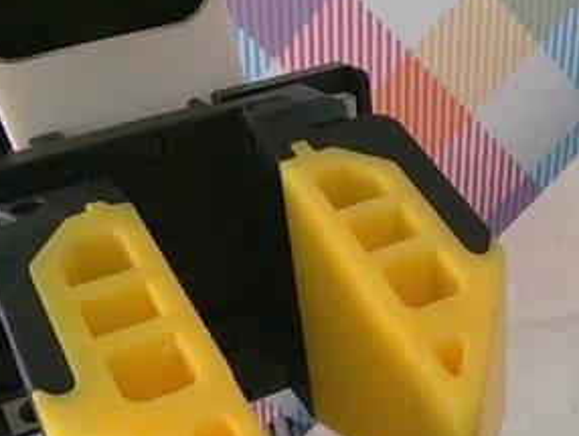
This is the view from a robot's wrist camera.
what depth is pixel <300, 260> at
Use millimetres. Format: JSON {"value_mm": 143}
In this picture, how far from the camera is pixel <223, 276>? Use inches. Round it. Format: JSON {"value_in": 7}
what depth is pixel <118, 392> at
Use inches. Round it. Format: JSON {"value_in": 4}
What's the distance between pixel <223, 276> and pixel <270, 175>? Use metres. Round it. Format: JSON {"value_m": 0.03}
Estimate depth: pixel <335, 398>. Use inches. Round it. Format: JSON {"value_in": 6}
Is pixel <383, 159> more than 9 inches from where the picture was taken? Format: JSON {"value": false}
